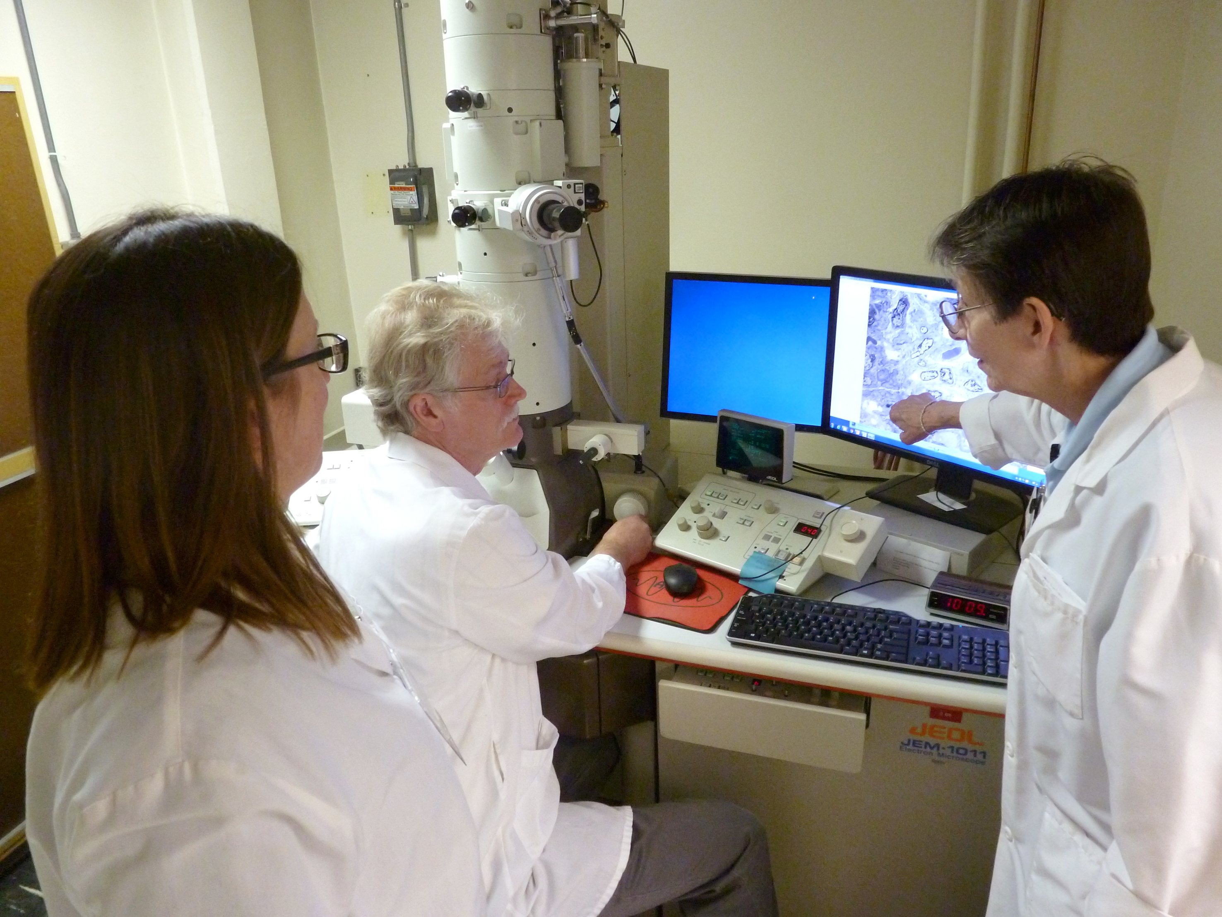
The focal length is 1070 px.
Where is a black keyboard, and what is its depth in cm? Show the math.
Location: (871, 637)
Opposite edges: (734, 615), (1008, 657)
Size in pixels = √((1008 − 734)² + (657 − 615)²) = 277 px
True size ≈ 39.3 cm
Distance from the camera = focal length × true size ÷ size in pixels = 1070 × 39.3 ÷ 277 = 151.8 cm
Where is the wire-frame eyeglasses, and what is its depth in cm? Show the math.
Location: (485, 388)
Opposite edges: (438, 393), (512, 378)
Size in pixels = √((512 − 438)² + (393 − 378)²) = 76 px
True size ≈ 10.9 cm
Distance from the camera = focal length × true size ÷ size in pixels = 1070 × 10.9 ÷ 76 = 153.5 cm
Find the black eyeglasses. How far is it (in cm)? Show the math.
Location: (321, 356)
Opposite edges: (263, 375), (347, 347)
Size in pixels = √((347 − 263)² + (375 − 347)²) = 89 px
True size ≈ 9.0 cm
Distance from the camera = focal length × true size ÷ size in pixels = 1070 × 9.0 ÷ 89 = 108.2 cm
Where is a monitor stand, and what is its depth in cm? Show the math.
Location: (948, 500)
Opposite edges: (873, 488), (1018, 514)
Size in pixels = √((1018 − 873)² + (514 − 488)²) = 147 px
True size ≈ 25.0 cm
Distance from the camera = focal length × true size ÷ size in pixels = 1070 × 25.0 ÷ 147 = 182.0 cm
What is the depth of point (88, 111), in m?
2.163
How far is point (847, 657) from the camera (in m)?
1.498
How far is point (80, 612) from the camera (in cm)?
90.9
